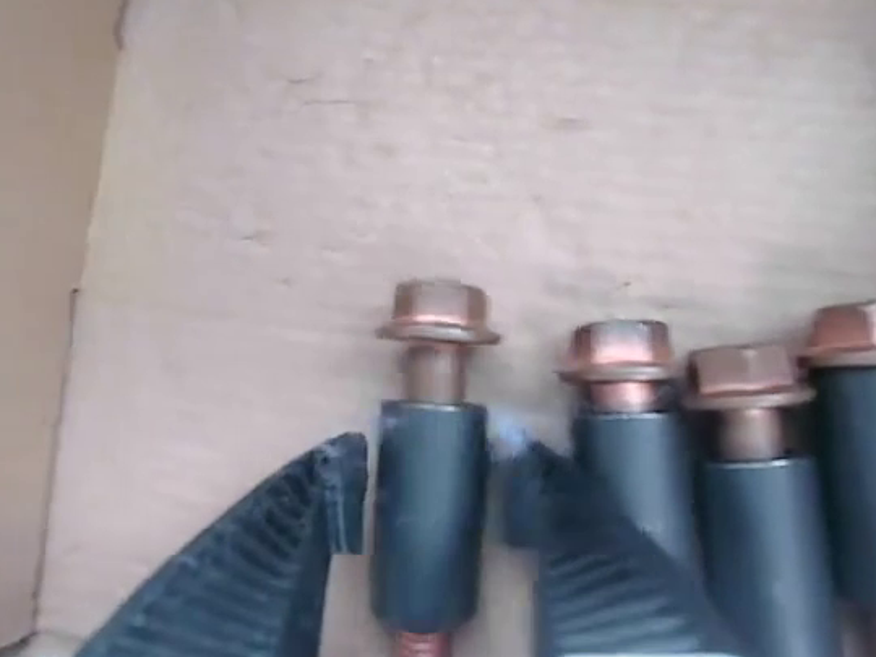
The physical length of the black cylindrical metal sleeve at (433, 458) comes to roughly 3.7 centimeters.
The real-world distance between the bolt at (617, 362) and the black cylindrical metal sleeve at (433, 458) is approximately 3.4 centimeters.
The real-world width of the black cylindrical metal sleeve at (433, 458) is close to 1.8 centimeters.
